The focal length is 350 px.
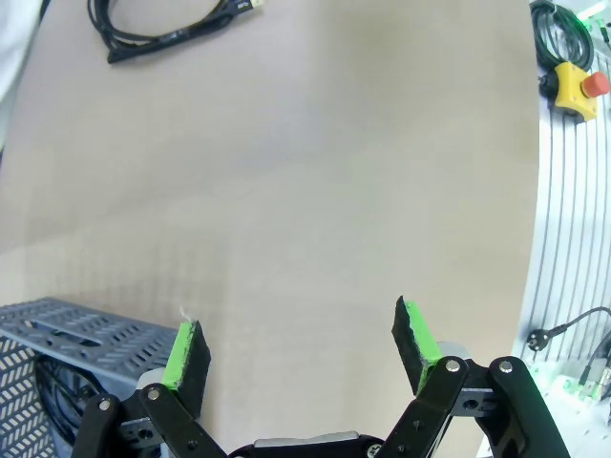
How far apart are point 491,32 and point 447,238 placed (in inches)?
9.19

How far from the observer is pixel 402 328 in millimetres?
133

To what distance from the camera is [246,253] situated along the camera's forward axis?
297mm

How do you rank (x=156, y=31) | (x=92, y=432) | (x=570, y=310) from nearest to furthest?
(x=92, y=432) < (x=156, y=31) < (x=570, y=310)

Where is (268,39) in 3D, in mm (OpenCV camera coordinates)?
(-35, -183, 290)

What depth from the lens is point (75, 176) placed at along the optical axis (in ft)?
0.957

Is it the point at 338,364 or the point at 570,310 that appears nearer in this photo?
the point at 338,364

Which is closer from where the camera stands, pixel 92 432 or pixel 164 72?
pixel 92 432

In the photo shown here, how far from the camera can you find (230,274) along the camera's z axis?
0.297 metres

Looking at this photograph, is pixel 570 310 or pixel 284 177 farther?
pixel 570 310

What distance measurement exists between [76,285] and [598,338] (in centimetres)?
79.5

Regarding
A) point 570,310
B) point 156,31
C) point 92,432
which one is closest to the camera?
point 92,432

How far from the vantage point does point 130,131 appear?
291mm

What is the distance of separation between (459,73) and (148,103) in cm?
30.4

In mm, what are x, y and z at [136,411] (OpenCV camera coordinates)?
(-52, 55, 87)

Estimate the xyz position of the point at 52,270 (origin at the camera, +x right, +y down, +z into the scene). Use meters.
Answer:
(-0.266, 0.039, 0.294)

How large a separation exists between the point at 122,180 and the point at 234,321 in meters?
0.168

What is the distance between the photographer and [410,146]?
29.6cm

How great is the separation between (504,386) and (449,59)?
31.5 cm

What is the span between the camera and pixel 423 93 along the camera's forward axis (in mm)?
295

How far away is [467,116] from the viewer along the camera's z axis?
0.296 metres

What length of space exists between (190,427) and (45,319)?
0.241 metres

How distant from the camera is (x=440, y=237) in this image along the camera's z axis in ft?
0.982
